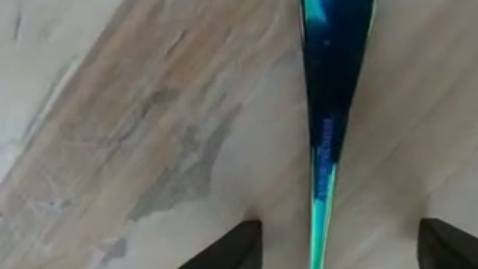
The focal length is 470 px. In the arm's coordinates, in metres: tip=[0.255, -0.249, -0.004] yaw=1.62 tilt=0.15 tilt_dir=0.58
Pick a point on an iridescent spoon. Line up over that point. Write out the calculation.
Iridescent spoon: at (319, 136)
Spot straight below the gripper: (335, 232)
Error right in the image ≈ -0.004 m
Error up in the image ≈ 0.026 m
Image right, in the arm's axes = (cos(yaw), sin(yaw)) = (cos(1.62), sin(1.62)) = (-0.049, 0.999)
Image up, in the arm's axes = (-sin(yaw), cos(yaw)) = (-0.999, -0.049)
Move = error right · image right + error up · image up = -0.004 · (-0.049, 0.999) + 0.026 · (-0.999, -0.049) = (-0.026, -0.005) m
Target = tip + move = (0.255, -0.249) + (-0.026, -0.005) = (0.229, -0.254) m
Distance to move = √((-0.026)² + (-0.005)²) = 0.026 m
Lined up before moving (within 0.02 m)? 0.026 ≥ 0.02, so no
